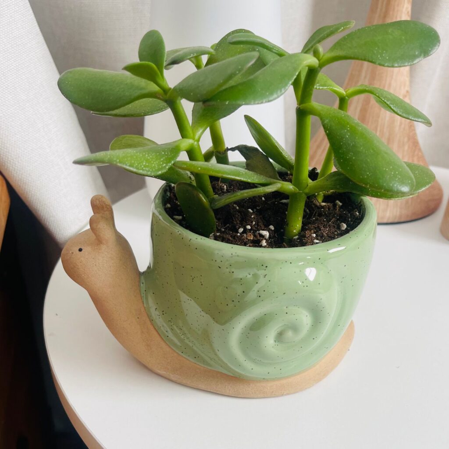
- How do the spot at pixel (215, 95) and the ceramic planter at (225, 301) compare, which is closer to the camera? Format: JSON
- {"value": "spot at pixel (215, 95)"}
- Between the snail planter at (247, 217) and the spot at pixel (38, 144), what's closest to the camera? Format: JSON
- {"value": "snail planter at (247, 217)"}
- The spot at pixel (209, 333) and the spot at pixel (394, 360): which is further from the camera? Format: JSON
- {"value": "spot at pixel (394, 360)"}
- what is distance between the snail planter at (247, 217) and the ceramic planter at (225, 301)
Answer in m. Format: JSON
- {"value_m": 0.052}
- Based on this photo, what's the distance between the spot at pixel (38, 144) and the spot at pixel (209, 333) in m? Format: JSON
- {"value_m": 0.240}
